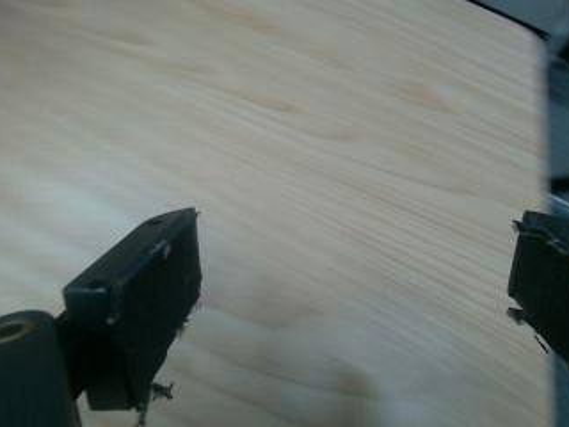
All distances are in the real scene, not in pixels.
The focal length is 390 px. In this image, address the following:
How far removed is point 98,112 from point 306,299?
0.115m

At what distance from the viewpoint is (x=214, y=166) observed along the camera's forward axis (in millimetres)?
161

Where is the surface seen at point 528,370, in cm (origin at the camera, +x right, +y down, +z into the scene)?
(8.9, 5.7, 13.2)

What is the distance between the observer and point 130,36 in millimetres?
200

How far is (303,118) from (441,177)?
7.4cm

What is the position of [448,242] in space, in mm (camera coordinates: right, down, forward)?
(71, 13, 160)

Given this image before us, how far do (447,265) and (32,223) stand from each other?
15.1 cm

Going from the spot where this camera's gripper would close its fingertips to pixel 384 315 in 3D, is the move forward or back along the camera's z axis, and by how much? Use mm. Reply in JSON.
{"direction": "forward", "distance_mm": 24}

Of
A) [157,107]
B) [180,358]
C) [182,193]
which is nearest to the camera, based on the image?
[180,358]

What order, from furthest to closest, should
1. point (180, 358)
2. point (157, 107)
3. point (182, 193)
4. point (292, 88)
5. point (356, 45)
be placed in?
point (356, 45) → point (292, 88) → point (157, 107) → point (182, 193) → point (180, 358)

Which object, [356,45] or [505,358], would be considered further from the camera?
[356,45]

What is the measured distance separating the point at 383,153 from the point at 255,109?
0.065 metres

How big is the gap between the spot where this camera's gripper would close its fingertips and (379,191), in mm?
67

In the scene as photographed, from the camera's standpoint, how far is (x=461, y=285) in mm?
149

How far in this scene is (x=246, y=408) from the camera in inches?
4.37

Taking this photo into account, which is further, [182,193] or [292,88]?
[292,88]

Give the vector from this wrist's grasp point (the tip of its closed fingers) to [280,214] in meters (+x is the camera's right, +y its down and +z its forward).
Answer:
(-0.019, -0.008, 0.042)

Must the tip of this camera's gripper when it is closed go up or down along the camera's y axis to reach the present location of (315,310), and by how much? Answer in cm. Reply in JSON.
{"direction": "down", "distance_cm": 2.5}

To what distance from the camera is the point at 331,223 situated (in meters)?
0.155

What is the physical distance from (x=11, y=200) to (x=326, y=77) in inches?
6.13

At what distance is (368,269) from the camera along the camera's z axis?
14.5 centimetres

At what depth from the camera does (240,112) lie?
18.2 centimetres

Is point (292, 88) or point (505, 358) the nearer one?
point (505, 358)

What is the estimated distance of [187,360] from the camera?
4.56 inches

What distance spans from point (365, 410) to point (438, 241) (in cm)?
7.7

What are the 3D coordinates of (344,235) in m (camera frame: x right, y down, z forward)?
(0.024, 0.009, 0.152)

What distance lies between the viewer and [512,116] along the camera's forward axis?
0.230 meters
